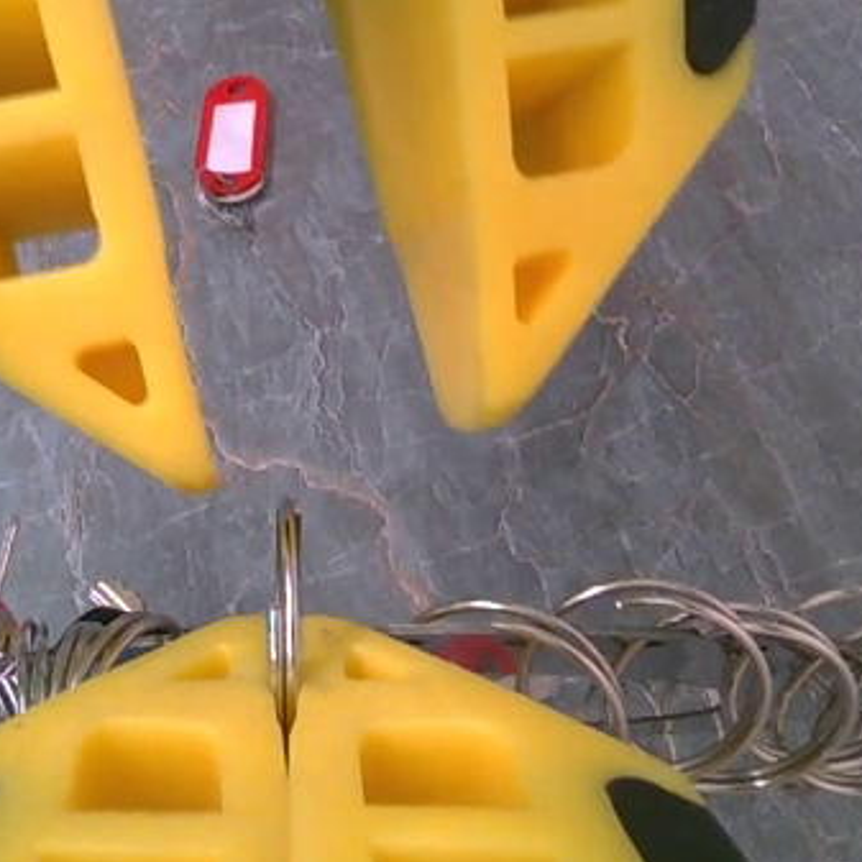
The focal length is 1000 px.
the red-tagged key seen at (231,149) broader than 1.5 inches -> no
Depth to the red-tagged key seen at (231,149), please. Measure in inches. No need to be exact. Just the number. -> 12
